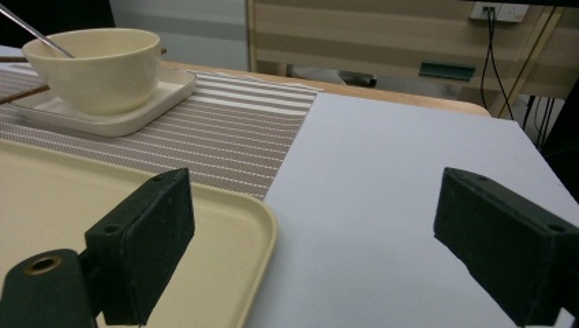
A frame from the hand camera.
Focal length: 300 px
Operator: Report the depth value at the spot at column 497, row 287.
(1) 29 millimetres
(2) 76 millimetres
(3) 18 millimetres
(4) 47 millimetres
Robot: (2)
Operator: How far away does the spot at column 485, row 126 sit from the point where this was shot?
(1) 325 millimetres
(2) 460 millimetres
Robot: (1)
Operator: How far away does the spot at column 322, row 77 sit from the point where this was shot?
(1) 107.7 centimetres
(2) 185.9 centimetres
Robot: (2)
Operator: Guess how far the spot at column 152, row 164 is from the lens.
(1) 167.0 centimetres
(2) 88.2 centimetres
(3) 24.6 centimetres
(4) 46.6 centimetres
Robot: (3)
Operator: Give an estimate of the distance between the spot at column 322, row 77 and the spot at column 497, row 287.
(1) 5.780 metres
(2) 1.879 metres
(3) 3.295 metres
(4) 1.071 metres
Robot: (2)
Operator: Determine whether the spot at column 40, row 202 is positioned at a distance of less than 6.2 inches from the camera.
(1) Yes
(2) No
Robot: (2)
